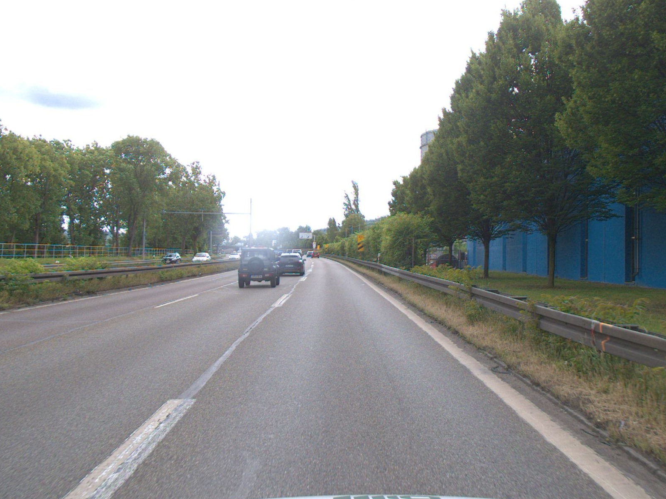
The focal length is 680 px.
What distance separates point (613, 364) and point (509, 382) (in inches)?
47.5

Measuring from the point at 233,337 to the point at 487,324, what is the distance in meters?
4.51

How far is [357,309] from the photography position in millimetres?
17642

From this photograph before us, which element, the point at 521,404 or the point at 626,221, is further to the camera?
the point at 626,221

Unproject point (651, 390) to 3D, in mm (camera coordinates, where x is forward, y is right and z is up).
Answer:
(6221, 2964, -1248)

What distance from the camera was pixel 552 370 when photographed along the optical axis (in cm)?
792

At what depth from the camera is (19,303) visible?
63.2ft

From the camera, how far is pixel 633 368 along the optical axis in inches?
262

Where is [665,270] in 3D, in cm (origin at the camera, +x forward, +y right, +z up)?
(3117, 1551, -95)

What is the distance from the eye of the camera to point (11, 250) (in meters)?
64.3

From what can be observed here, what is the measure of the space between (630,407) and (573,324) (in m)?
2.53

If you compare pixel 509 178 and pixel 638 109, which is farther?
pixel 509 178

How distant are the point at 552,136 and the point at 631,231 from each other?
11.2 m

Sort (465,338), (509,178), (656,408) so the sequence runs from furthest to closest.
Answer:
1. (509,178)
2. (465,338)
3. (656,408)

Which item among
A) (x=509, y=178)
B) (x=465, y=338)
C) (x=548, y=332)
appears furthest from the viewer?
(x=509, y=178)

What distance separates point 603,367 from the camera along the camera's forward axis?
280 inches

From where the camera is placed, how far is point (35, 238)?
2705 inches

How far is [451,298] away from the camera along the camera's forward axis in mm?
15844

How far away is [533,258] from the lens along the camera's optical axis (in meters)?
52.1

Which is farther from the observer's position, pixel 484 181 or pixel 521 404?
pixel 484 181

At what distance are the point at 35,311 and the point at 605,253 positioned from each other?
101 feet

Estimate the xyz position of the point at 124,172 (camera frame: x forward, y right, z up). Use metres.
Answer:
(79.50, -24.27, 8.52)

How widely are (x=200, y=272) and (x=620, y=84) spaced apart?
32.9 metres
